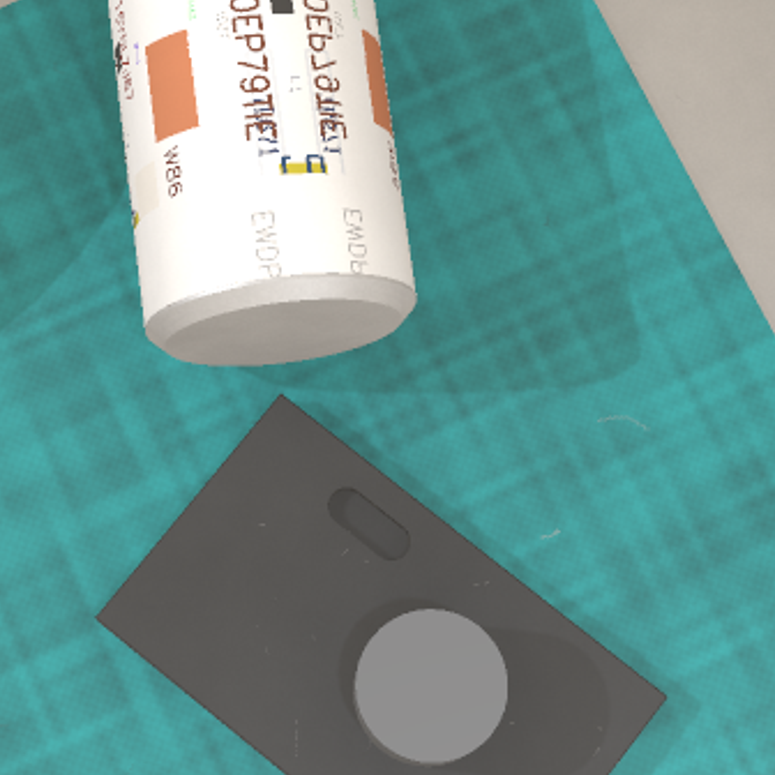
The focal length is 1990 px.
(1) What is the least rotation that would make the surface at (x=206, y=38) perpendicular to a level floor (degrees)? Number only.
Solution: 73
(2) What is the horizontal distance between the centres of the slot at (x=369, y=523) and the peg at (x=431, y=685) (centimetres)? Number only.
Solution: 4.4
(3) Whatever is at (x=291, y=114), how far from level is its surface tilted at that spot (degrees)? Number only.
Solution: 14
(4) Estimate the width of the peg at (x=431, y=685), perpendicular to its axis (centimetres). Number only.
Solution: 3.6
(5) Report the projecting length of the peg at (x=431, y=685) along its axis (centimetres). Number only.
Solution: 2.2
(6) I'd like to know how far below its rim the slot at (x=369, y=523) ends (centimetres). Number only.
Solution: 0.4
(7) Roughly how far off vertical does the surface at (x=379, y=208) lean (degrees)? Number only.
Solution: 38
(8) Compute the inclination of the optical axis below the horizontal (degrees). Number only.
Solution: 77
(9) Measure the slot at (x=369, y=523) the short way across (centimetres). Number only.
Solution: 1.0
